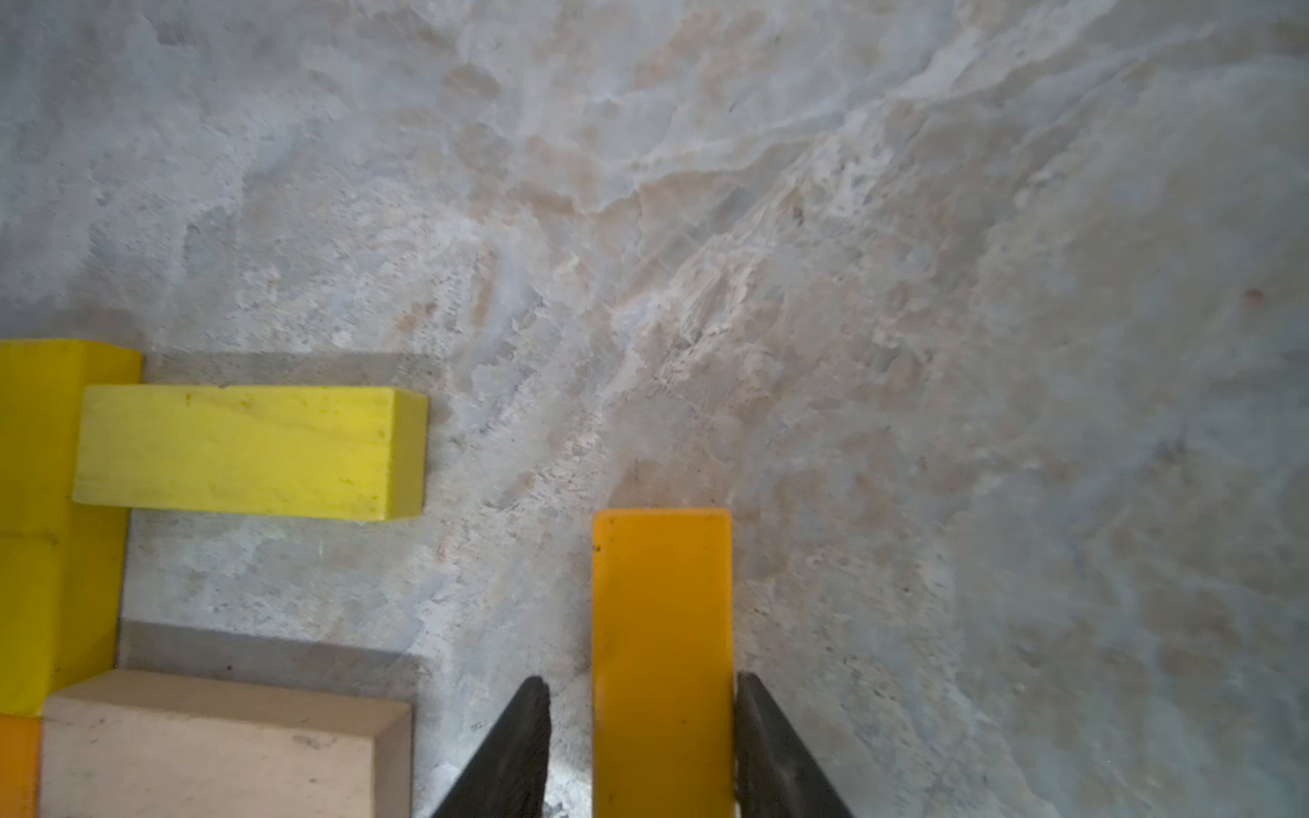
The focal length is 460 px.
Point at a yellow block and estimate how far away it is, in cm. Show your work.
Position in the image: (661, 560)
Edges: (592, 664), (732, 663)
Span in pixels = √((732 − 592)² + (664 − 663)²) = 140 px
True span ≈ 2.7 cm
Depth = focal length × true span ÷ span in pixels = 460 × 2.7 ÷ 140 = 8.9 cm
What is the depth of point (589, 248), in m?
0.119
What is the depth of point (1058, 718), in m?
0.096
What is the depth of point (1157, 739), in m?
0.094
